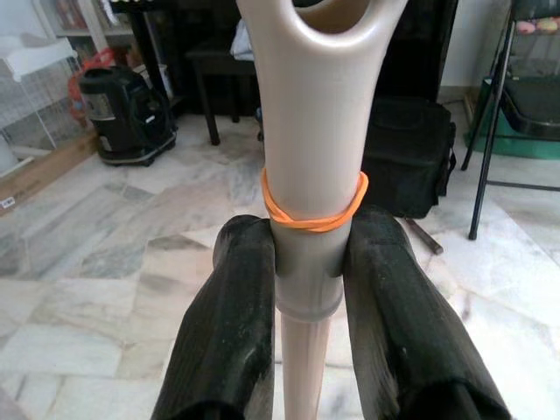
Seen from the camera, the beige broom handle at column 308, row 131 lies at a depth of 7cm.
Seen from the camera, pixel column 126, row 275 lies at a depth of 114cm.
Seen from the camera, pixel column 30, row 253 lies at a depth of 125cm.
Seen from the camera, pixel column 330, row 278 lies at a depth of 10cm.
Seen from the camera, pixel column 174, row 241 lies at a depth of 124cm.
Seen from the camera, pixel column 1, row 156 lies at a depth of 163cm.
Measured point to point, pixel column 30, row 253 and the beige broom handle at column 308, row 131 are 150cm apart.
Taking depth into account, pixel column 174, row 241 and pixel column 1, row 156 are 106cm apart.
